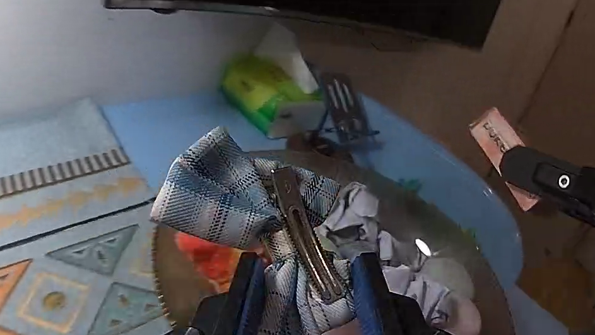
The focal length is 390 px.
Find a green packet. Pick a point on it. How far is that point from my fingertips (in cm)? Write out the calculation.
Where the fingertips would meet: at (305, 265), depth ~ 13.1 cm
Green packet: at (255, 85), depth ~ 49.9 cm
Forward = object depth - fingertip depth = 49.9 - 13.1 = 36.8 cm
Right of the fingertips ~ -6.6 cm
Down from the fingertips ~ -13.8 cm
Total distance = sqrt(forward**2 + right**2 + down**2) = sqrt(36.8**2 + (-6.6)**2 + (-13.8)**2) = 39.9 cm
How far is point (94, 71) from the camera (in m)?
0.393
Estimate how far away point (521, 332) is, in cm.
33.5
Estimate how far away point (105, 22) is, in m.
0.370
